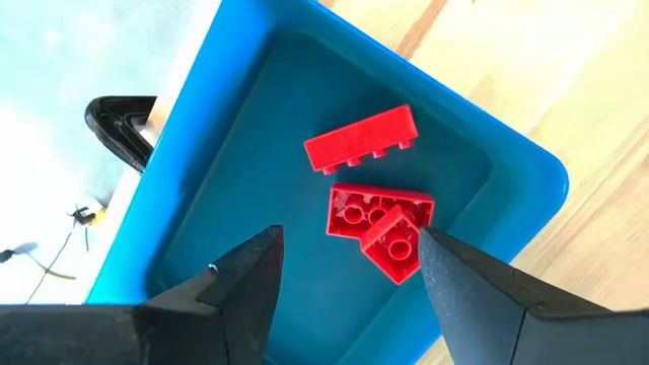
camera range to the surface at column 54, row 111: 125 centimeters
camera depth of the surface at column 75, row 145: 127 centimeters
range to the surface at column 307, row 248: 25 centimeters
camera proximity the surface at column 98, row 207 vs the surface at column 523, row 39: The surface at column 523, row 39
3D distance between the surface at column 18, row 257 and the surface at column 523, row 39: 197 centimeters
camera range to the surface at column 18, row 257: 144 centimeters
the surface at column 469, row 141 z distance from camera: 21 centimeters
